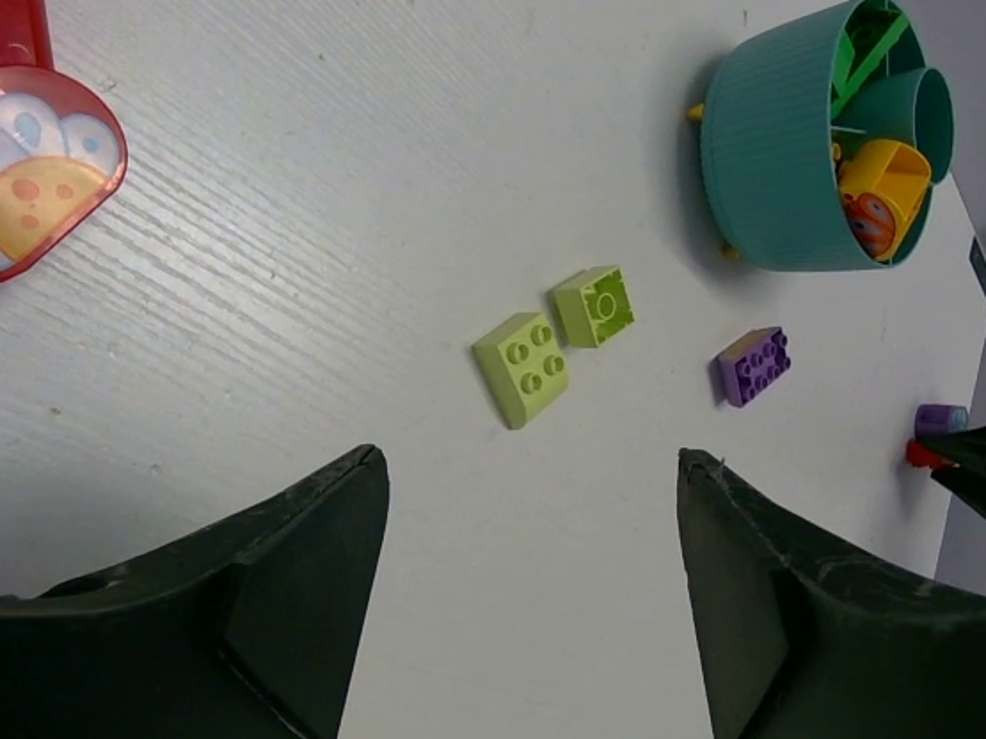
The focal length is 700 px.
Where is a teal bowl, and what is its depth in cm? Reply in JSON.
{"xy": [764, 137], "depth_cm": 36.8}
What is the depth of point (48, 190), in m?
0.183
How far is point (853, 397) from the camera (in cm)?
59.7
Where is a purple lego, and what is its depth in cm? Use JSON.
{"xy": [755, 359], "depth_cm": 44.5}
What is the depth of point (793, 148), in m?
0.358
